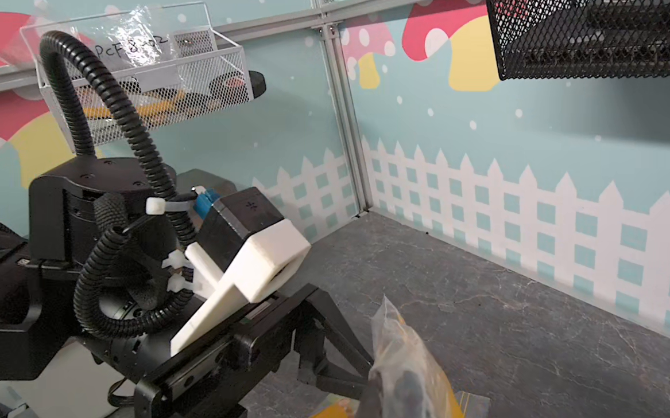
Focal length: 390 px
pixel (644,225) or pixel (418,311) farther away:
Pixel (418,311).
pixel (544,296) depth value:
0.540 meters.
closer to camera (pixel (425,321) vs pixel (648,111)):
Pixel (648,111).
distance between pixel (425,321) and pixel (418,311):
0.022 meters.
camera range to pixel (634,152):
0.428 meters.
